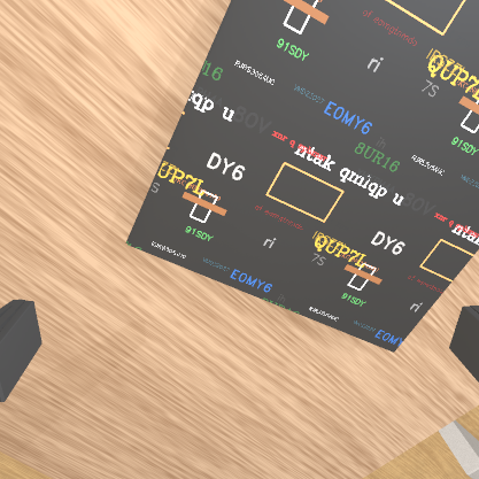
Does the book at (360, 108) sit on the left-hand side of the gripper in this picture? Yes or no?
no
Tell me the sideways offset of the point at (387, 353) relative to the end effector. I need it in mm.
99 millimeters to the right
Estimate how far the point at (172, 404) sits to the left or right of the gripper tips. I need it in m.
0.036 meters to the left
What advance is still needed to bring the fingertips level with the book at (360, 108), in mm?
81 millimeters
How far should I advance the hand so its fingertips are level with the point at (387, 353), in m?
0.099 meters
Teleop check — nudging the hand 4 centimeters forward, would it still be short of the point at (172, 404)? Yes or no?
yes
